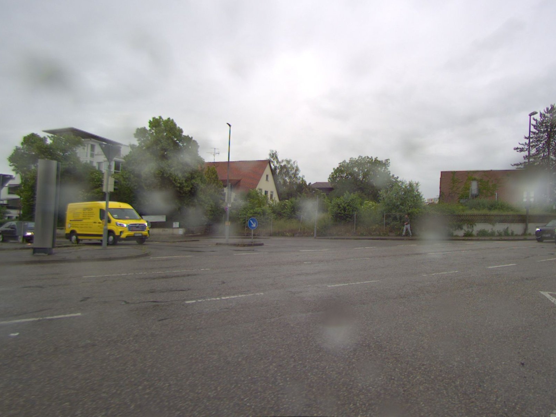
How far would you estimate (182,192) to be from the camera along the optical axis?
35.1 metres

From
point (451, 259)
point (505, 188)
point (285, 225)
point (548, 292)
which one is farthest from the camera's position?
point (505, 188)

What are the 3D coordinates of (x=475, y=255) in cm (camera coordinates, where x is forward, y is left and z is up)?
(1187, -709, -162)

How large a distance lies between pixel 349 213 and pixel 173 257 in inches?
806

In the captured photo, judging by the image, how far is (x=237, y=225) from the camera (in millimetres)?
32581

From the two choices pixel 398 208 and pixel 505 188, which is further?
pixel 505 188

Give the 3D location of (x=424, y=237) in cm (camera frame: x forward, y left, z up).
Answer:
(2107, -923, -178)

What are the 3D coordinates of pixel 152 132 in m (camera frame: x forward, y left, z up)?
(33.22, 11.83, 6.90)

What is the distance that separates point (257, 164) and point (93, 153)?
29810mm

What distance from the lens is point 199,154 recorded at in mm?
36186

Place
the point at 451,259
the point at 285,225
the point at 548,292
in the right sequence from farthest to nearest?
the point at 285,225
the point at 451,259
the point at 548,292

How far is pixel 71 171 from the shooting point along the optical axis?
1516 inches

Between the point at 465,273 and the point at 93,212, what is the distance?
1928cm

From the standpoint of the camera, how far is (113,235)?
19.3 metres

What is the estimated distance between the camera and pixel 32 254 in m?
11.1

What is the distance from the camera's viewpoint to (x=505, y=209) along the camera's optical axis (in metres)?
28.2

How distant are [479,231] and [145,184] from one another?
29.1 meters

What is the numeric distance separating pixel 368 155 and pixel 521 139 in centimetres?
2792

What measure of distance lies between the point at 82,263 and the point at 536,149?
64880 millimetres

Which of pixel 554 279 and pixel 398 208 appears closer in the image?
pixel 554 279

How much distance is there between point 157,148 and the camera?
110 ft

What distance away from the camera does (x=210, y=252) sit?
40.2ft

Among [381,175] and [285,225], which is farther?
[381,175]
